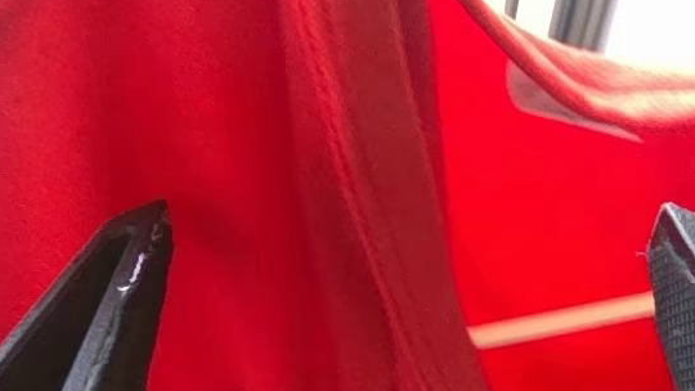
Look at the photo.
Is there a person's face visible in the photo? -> No, there is no face in view.
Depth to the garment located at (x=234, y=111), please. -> 0.158 meters
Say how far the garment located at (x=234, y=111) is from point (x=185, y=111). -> 0.009 meters
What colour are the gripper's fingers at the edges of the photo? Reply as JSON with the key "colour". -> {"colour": "black"}
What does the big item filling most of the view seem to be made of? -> Fabric
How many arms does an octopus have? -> Eight arms
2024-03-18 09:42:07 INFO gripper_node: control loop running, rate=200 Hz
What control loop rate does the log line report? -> 200 Hz
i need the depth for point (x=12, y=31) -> 0.152 meters
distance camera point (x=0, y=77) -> 0.152 meters
